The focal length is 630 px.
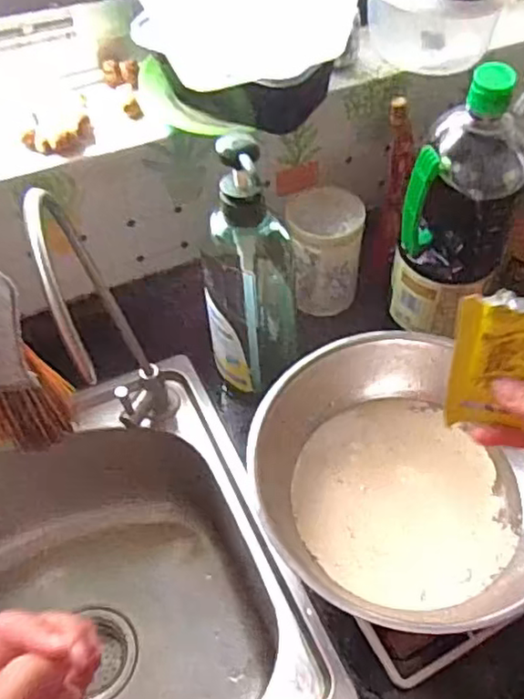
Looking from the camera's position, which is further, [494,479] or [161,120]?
[161,120]

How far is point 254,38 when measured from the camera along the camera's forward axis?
53.7cm

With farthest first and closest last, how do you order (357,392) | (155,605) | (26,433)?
(155,605) → (357,392) → (26,433)

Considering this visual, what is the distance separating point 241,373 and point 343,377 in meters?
0.107

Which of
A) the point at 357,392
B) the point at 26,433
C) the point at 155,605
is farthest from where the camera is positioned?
the point at 155,605

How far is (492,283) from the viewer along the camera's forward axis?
647 mm

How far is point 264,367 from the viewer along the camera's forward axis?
0.685 m

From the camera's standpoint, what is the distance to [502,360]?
327mm

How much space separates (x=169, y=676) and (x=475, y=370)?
1.828 feet

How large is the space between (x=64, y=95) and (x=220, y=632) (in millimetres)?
585

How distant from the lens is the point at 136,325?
29.85 inches

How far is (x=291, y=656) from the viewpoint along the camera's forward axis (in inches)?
20.39

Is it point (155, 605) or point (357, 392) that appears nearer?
point (357, 392)

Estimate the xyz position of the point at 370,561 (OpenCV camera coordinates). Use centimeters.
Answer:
(9.4, 18.2, 50.5)

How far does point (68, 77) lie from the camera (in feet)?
2.091

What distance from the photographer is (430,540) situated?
51.4cm

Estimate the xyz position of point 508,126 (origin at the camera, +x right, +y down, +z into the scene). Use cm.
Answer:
(21.4, -18.6, 54.6)

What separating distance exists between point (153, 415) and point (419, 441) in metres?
0.285

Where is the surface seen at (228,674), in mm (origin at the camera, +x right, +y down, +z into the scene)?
(-35, 373, 677)

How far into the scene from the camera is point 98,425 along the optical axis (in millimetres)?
656

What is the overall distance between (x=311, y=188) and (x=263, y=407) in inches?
11.39

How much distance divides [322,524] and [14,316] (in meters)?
0.292
